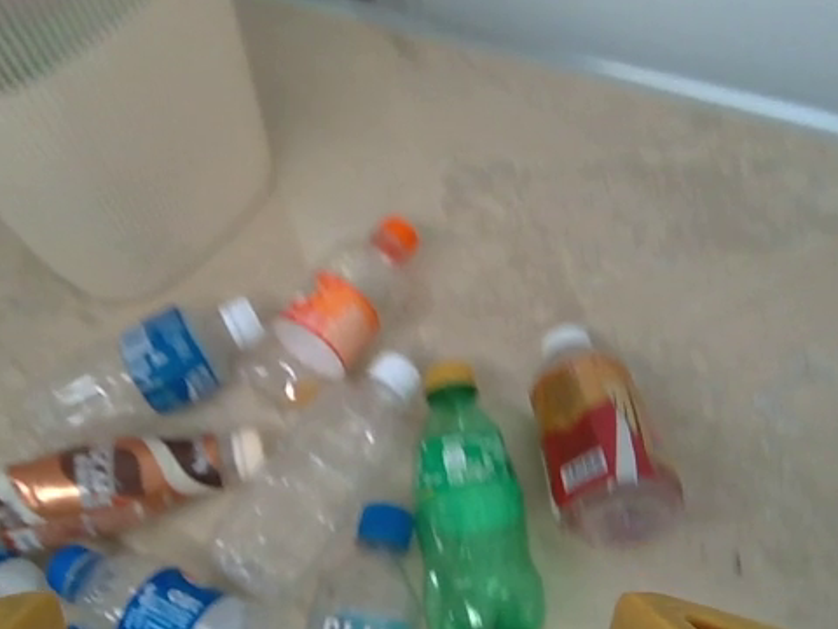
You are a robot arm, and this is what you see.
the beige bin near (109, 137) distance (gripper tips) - 15.9in
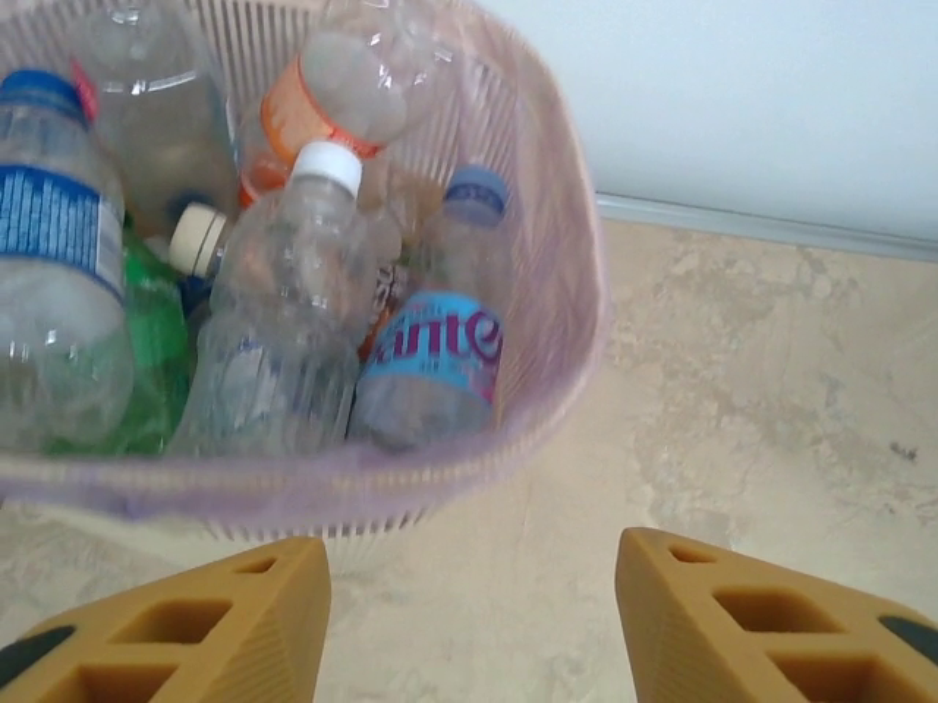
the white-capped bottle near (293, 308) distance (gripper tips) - 5.7in
